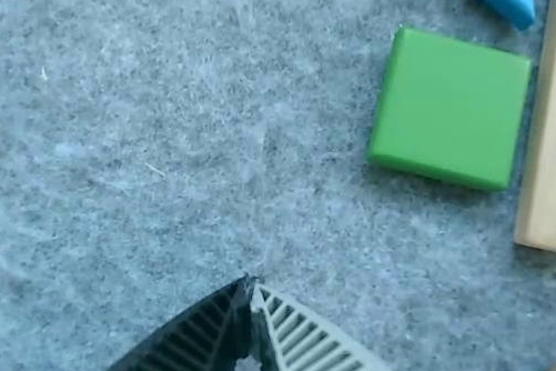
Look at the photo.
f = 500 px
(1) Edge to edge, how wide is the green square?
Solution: The green square: about 4 cm.
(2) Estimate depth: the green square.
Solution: Maybe 13 cm.
